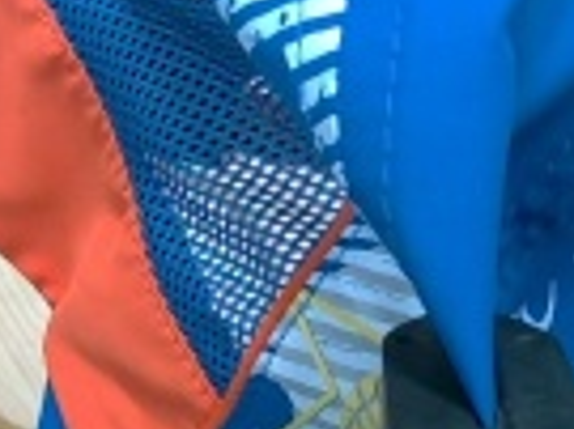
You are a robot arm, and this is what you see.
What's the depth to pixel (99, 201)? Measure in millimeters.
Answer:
147 mm
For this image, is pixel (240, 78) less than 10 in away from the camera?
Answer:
yes
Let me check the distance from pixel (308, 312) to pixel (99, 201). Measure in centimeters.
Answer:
3.9 cm
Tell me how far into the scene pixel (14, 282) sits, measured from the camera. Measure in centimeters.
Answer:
44.6 cm
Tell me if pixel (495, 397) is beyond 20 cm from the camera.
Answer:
no
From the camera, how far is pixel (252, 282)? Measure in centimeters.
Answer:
13.3 cm
